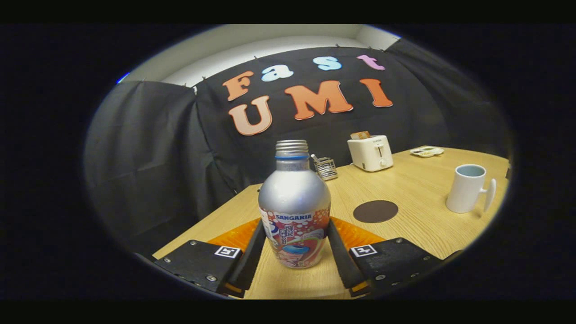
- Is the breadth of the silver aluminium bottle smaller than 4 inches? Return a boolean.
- true
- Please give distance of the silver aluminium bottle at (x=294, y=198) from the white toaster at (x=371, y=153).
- 20.2 inches
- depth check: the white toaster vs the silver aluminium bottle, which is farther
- the white toaster
